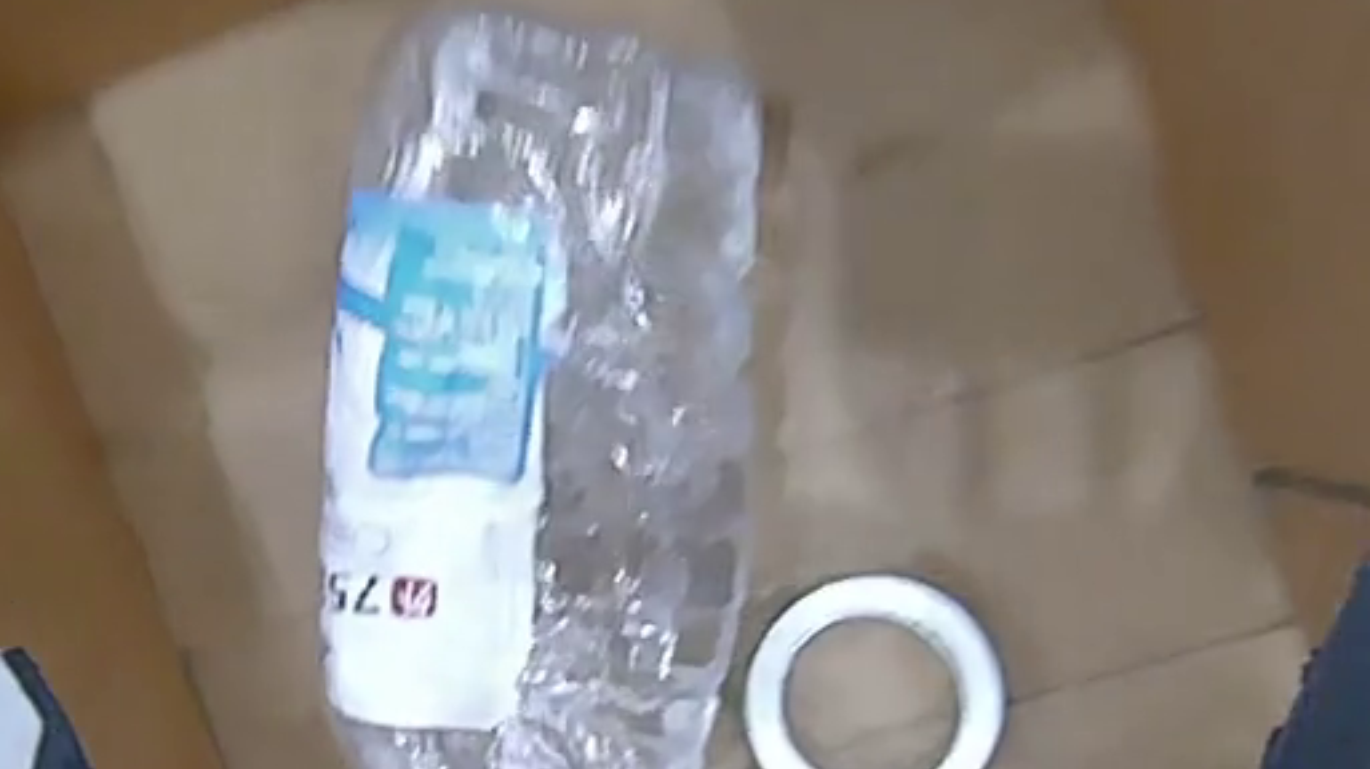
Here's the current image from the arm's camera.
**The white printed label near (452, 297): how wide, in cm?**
around 3.5 cm

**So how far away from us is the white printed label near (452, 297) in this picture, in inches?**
around 8.4 in

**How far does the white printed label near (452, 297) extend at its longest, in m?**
around 0.088 m

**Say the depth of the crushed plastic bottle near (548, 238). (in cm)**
around 22.4 cm

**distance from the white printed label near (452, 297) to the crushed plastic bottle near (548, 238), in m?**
around 0.021 m

